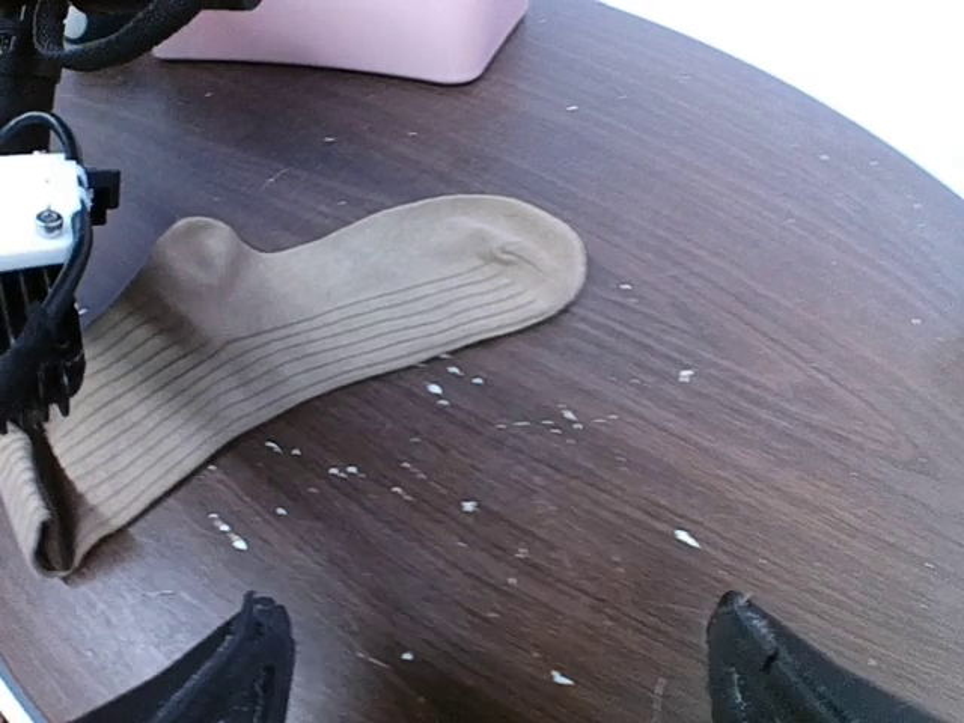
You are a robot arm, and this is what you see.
Input: how far forward must the claw go to be level with the tan-beige ribbed sock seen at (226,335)
Answer in cm. A rough figure will do.
Output: 11
Input: Relative to the hand, does the tan-beige ribbed sock fall on the left or right?
Output: left
Input: Using the camera on the wrist, should the hand be nudged up or down to point right at the tan-beige ribbed sock?
Output: up
